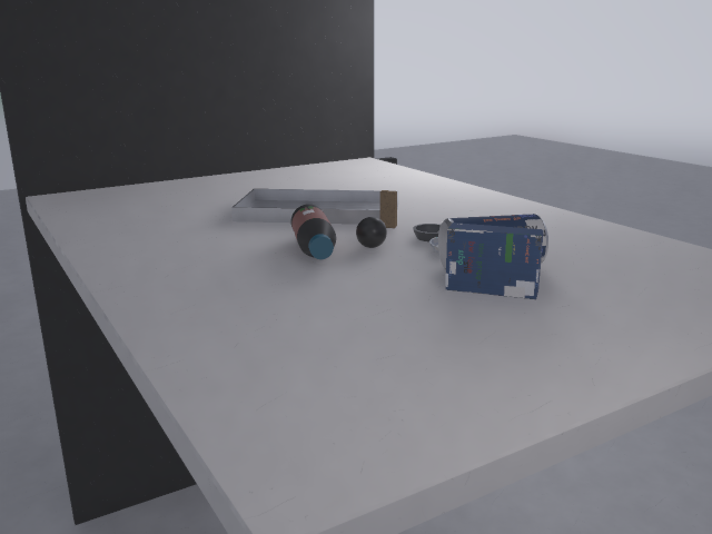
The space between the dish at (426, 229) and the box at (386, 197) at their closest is 4.5 cm.
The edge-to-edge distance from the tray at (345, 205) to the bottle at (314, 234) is 7.4 cm.
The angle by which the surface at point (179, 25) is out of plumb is 0°.
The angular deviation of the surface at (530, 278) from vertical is 0°.
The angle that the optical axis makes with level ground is 19°.
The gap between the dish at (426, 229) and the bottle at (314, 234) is 12.1 cm.
